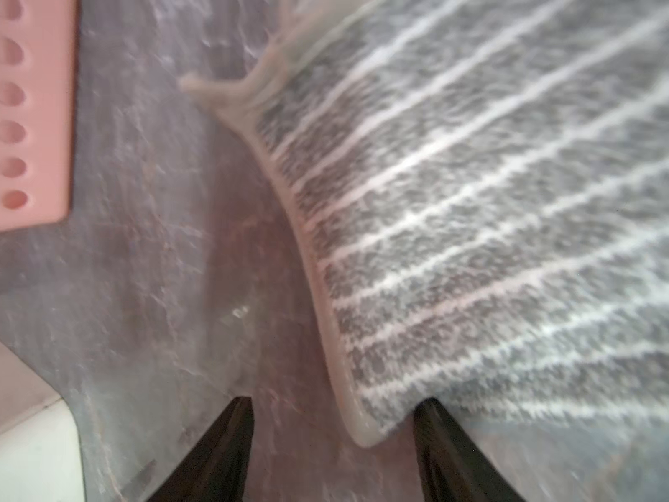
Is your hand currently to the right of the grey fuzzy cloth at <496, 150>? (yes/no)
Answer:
no
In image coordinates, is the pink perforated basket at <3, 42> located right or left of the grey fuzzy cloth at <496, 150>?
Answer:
left
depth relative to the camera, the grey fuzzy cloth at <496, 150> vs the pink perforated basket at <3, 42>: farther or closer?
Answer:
closer
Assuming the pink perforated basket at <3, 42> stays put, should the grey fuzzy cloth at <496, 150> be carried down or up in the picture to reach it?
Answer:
up
